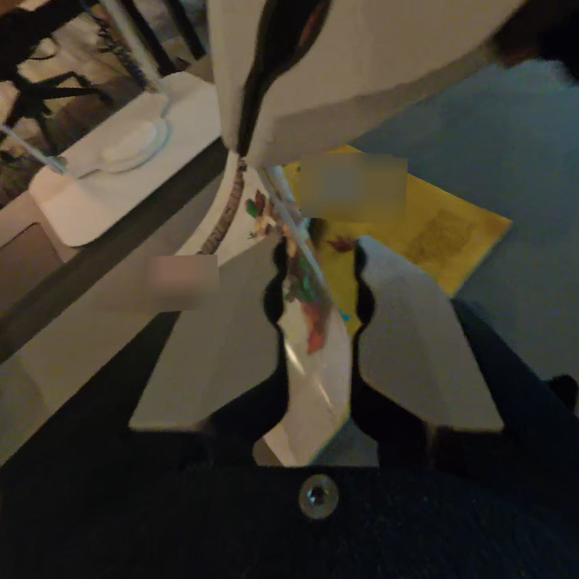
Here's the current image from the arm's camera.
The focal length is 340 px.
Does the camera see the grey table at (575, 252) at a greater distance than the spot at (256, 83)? Yep.
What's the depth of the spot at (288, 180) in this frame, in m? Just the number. 0.282
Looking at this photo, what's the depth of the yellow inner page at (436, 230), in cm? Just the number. 21.7
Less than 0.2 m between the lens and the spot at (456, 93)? Nope.
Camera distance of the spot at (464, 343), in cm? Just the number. 7.8
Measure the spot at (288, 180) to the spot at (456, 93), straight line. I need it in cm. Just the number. 16.4
